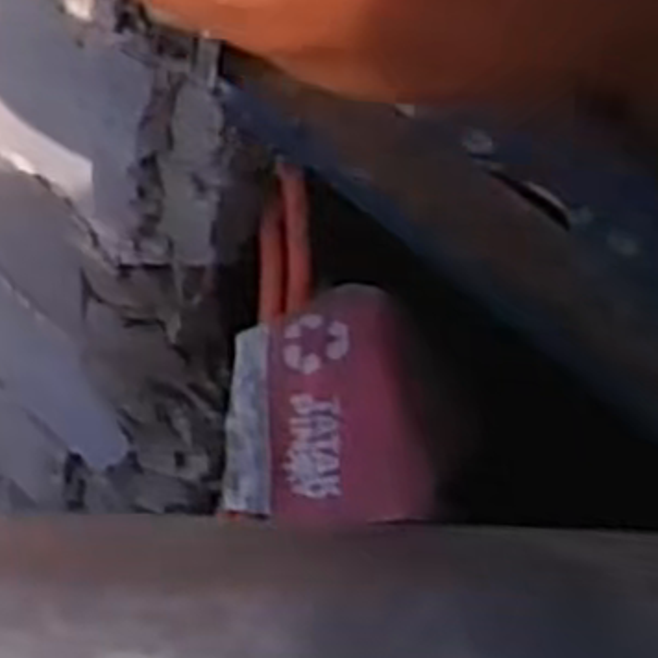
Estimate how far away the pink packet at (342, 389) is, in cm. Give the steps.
Endpoints: (330, 287), (328, 523)
True size ≈ 17.8 cm
Size in the image = √((330 - 328)² + (523 - 287)²) = 236 px
Focal length ≈ 1370 px
Depth = focal length × true size / size in the image = 1370 × 17.8 / 236 = 103.3 cm
